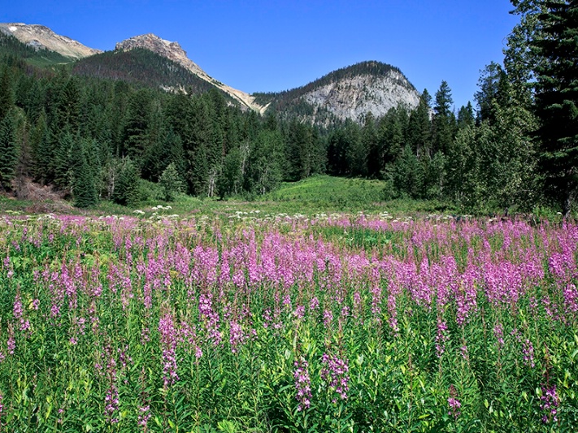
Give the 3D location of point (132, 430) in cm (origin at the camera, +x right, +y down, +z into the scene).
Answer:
(-120, 164, 278)

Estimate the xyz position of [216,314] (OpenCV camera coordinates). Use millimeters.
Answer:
(-713, 967, 3595)

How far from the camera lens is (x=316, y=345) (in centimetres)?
390

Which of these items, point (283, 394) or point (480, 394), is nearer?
point (283, 394)

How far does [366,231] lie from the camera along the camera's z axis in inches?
578

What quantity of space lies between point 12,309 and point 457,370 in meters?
6.14

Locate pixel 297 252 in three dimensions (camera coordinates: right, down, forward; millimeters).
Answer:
(165, 747, 7674)

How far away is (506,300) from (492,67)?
38.6m

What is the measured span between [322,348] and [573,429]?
2.12 meters

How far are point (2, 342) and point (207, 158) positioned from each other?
7294 centimetres

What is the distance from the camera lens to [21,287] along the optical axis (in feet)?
20.2

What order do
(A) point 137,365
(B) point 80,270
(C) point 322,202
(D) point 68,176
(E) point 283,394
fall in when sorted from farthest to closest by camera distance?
(D) point 68,176 > (C) point 322,202 > (B) point 80,270 > (A) point 137,365 > (E) point 283,394

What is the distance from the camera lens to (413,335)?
3.89m

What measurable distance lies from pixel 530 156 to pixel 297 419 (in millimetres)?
20720

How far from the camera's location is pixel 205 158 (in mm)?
67339

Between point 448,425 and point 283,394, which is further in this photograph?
point 283,394

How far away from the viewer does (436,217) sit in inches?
749

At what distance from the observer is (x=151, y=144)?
76894 millimetres

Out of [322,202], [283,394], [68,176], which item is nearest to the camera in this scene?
[283,394]

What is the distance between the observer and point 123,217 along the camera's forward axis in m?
17.6

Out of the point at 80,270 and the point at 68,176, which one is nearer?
the point at 80,270

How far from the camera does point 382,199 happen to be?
150ft

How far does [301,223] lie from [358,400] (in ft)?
45.4
